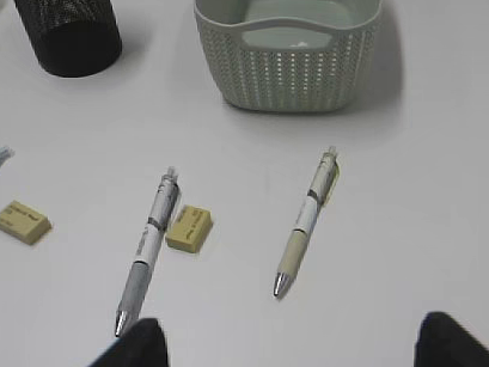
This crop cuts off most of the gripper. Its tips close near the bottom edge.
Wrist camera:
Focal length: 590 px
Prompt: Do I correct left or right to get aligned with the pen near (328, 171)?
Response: right

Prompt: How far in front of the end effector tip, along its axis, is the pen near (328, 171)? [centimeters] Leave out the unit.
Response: 33.0

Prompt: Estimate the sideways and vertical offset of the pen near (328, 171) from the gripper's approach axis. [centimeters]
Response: right: 3.2; down: 6.5

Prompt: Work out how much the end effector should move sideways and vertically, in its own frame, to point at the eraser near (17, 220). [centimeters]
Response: left: 19.0; down: 8.6

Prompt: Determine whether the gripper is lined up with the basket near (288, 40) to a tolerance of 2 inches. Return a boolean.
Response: true

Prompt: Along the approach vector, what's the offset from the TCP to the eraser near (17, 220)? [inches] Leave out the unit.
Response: 11.4

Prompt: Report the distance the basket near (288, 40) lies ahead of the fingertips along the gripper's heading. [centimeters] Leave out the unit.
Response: 38.8

